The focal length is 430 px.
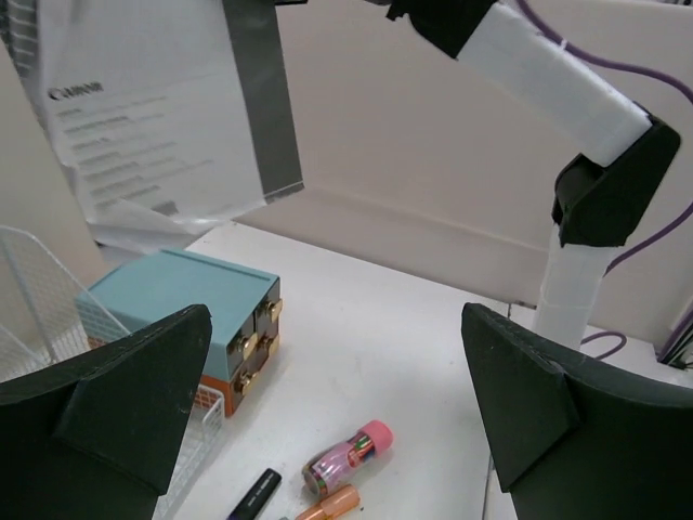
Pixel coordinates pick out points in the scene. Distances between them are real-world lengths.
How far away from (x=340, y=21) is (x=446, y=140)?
28.6cm

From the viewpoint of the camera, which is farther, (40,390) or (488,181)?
(488,181)

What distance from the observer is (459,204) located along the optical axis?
33.08 inches

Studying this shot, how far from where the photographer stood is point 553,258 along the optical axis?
1.521ft

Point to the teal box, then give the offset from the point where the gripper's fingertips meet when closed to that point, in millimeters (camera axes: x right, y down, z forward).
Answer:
(174, 298), offset (-239, 29, 442)

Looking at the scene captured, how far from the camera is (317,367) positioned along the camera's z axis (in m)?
0.705

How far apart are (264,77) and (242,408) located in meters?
0.471

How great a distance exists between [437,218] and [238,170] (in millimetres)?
587

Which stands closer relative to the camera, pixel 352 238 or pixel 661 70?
pixel 661 70

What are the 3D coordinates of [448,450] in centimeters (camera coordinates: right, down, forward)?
(14.2, 26.3, 60.4)

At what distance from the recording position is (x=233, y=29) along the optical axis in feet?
1.021

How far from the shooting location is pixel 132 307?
567 mm

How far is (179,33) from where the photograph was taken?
28.8 centimetres

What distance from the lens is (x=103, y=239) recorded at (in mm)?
301

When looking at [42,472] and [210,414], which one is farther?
[210,414]

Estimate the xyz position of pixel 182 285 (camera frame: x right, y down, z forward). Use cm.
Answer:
(-24.3, 2.8, 61.6)

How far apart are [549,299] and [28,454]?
0.506 meters

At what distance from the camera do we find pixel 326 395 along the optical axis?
659mm
